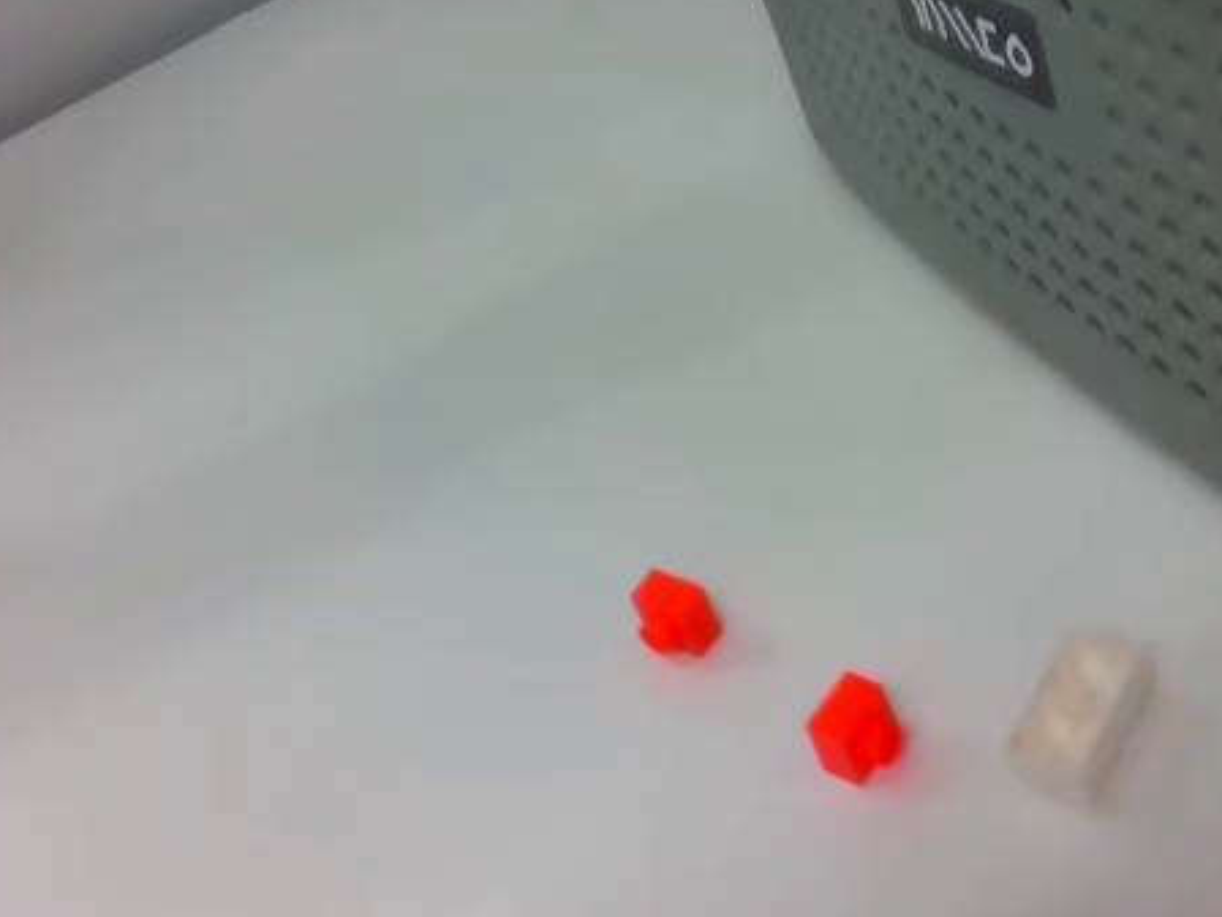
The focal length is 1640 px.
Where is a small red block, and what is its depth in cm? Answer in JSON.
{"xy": [858, 736], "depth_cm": 33.0}
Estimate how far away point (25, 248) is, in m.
0.654
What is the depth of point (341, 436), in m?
0.487
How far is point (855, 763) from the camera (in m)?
0.330
